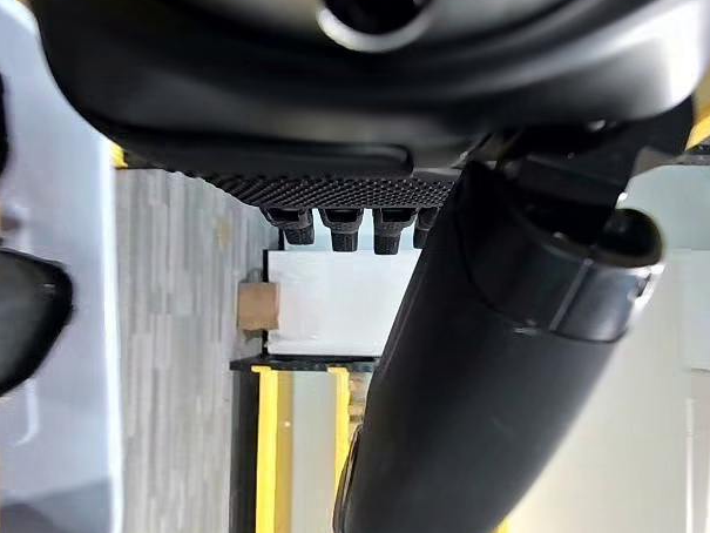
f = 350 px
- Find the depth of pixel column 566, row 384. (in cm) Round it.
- Around 6 centimetres.
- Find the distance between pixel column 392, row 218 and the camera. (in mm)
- The depth is 140 millimetres.
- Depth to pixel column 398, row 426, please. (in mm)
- 72 millimetres.
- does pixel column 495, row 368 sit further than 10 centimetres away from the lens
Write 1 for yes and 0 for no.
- 0
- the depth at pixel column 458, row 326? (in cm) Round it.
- Depth: 6 centimetres.
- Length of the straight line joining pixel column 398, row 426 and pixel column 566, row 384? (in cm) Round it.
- 3 centimetres or so.
